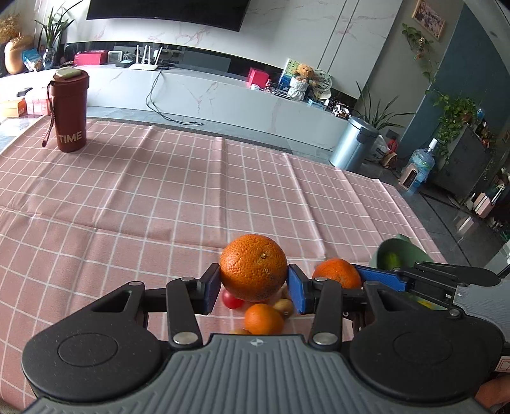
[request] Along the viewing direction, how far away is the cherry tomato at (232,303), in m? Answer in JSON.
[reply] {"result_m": 0.252}
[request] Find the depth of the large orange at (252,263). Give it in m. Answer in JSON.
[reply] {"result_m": 0.132}
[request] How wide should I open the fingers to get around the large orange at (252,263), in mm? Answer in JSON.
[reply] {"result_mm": 39}
